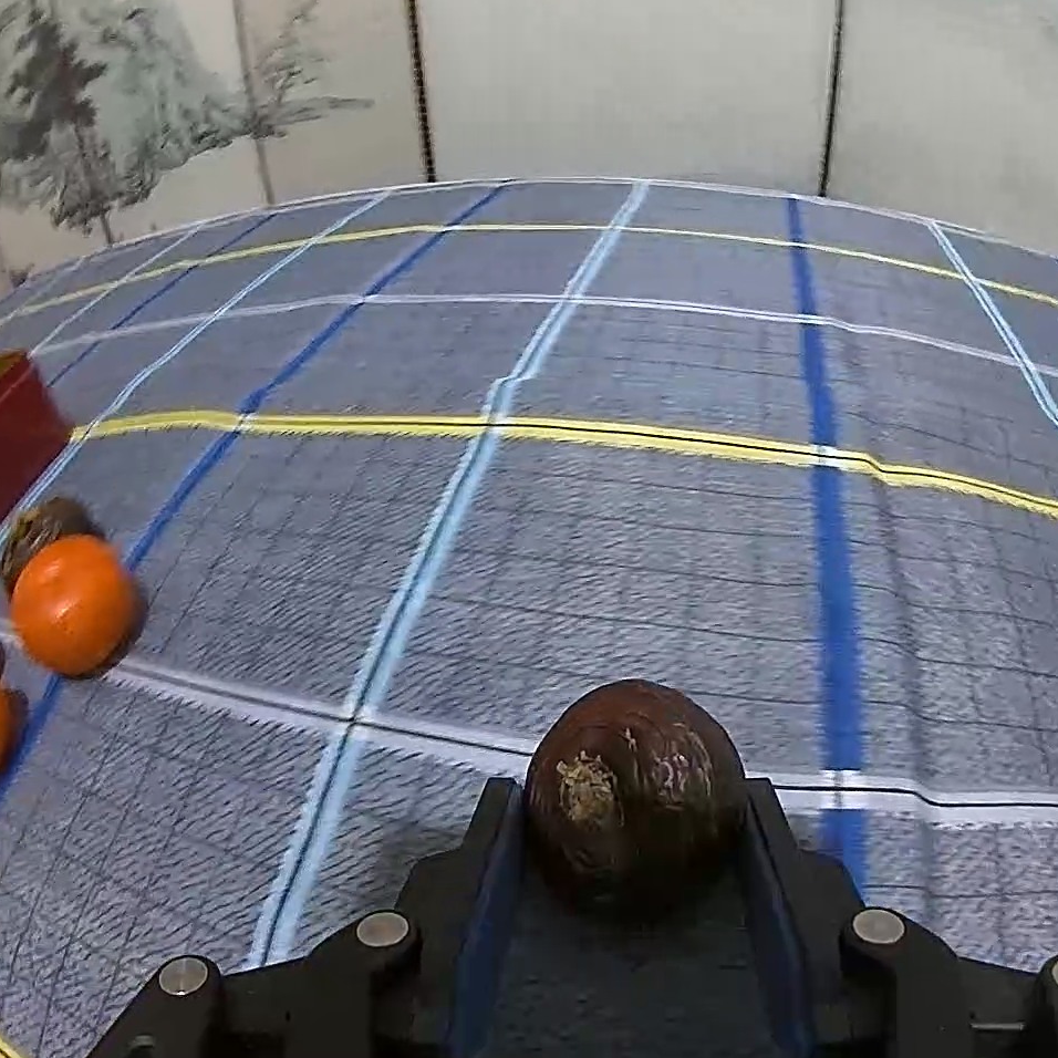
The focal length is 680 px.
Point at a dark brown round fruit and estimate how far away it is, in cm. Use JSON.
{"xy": [633, 780], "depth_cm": 10.0}
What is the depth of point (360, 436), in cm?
20.9
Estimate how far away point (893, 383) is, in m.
0.230
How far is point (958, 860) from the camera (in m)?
0.117
